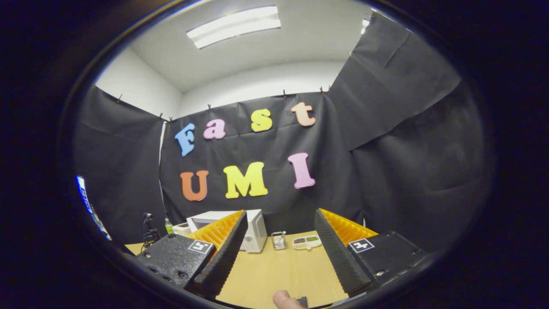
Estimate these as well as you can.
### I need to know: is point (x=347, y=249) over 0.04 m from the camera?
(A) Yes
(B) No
A

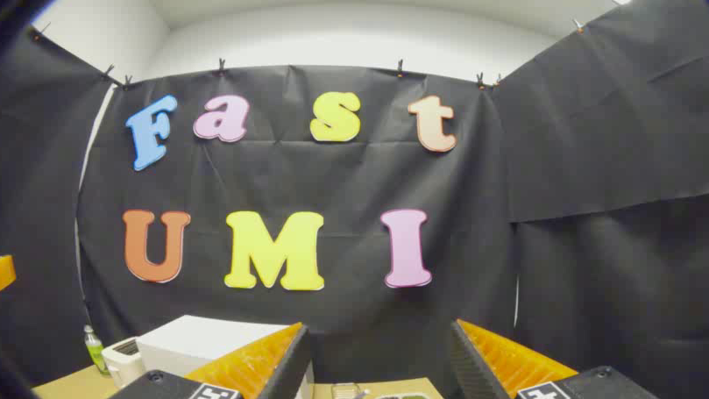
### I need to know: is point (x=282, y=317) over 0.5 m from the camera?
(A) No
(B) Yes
B

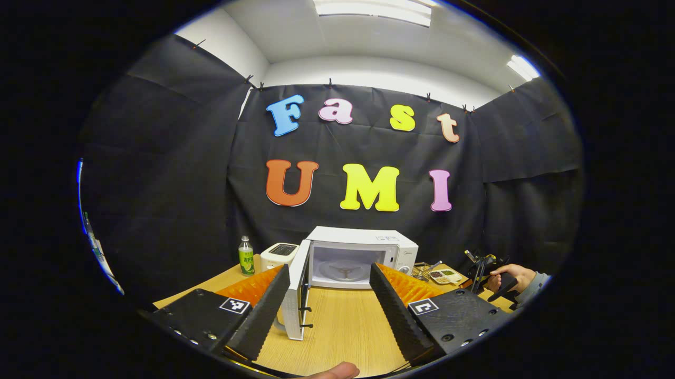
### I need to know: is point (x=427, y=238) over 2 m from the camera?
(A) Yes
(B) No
B

